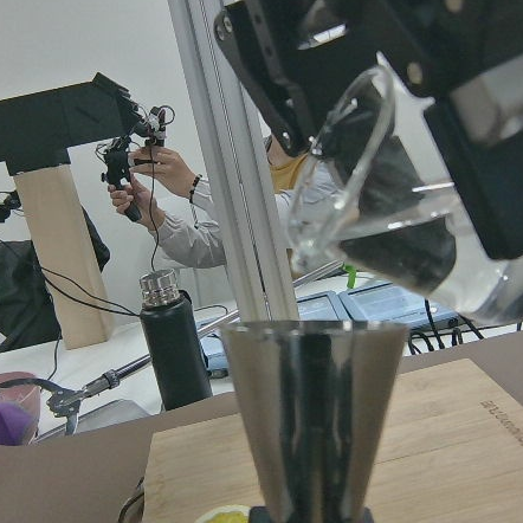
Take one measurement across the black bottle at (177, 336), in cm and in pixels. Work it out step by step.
True size ≈ 6.4 cm
Endpoints: (148, 344), (195, 332)
Apparent size = √((195 - 148)² + (344 - 332)²) = 49 px
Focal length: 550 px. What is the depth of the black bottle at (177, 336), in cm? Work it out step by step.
Distance from the camera = focal length × true size / apparent size = 550 × 6.4 / 49 = 71.8 cm
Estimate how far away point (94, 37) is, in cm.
230.5
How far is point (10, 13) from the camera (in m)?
2.253
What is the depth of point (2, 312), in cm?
141.1
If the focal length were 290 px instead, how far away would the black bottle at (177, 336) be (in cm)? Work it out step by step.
Distance from the camera = focal length × true size / apparent size = 290 × 6.4 / 49 = 37.9 cm
